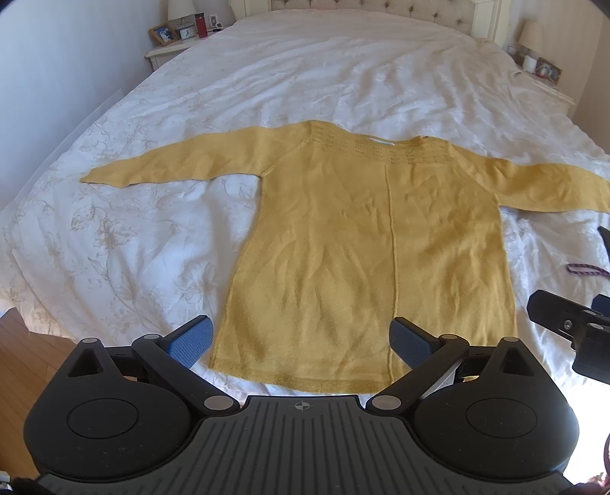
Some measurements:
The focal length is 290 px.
The spot at (393, 70) lies at roughly 68.8 cm from the camera.
As the crow flies, the spot at (393, 70) to the spot at (138, 289) is 85.2 cm.
The depth of the spot at (92, 144) minus the depth of the spot at (165, 363) comes out to 41.1 cm.
Of the two, the spot at (210, 214) and the spot at (138, 289), the farther is the spot at (210, 214).
Comparing the spot at (108, 203) and the spot at (401, 51), the smaller distance from the camera belongs to the spot at (108, 203).
A string stretched from the spot at (92, 144) to the spot at (165, 363) would measure 66.9 cm.
